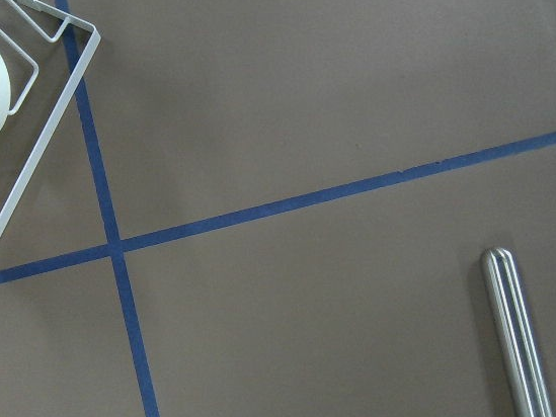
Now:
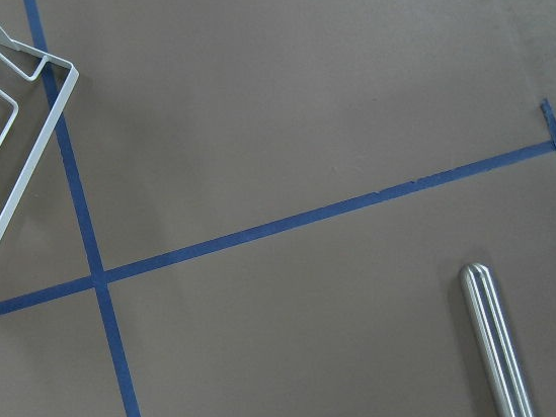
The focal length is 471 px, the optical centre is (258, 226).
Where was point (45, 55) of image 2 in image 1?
[67, 16]
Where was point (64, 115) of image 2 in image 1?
[84, 80]
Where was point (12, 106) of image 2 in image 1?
[32, 68]
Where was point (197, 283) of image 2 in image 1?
[215, 256]
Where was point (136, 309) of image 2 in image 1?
[152, 279]
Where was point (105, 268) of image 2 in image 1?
[122, 237]
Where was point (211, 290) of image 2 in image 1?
[228, 264]
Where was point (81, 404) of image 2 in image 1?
[94, 372]
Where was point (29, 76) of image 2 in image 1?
[51, 37]
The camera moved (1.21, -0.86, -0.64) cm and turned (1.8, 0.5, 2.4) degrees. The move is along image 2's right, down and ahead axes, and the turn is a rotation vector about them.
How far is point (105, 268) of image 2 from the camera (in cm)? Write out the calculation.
Match in image 1: (122, 237)
Lens distortion: small
Corrected for the turn = (122, 237) rotated by (-1.8, -0.5, -2.4) degrees = (118, 258)
Parallax in x = 118 - 105 = 13 px
Pixels from centre = 118 - 258 = -140 px
Depth = (focal length · move right - pixels from centre · move ahead) / parallax = (471 · 1.21 - (-140) · (-0.64)) / 13 = (569.91 - 89.6) / 13 = 480.31 / 13 = 36.9 cm
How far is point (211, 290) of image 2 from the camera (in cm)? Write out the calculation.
Match in image 1: (228, 264)
Lens distortion: small
Corrected for the turn = (228, 264) rotated by (-1.8, -0.5, -2.4) degrees = (226, 280)
Parallax in x = 226 - 211 = 15 px
Pixels from centre = 226 - 258 = -32 px
Depth = (focal length · move right - pixels from centre · move ahead) / parallax = (471 · 1.21 - (-32) · (-0.64)) / 15 = (569.91 - 20.48) / 15 = 549.43 / 15 = 36.6 cm
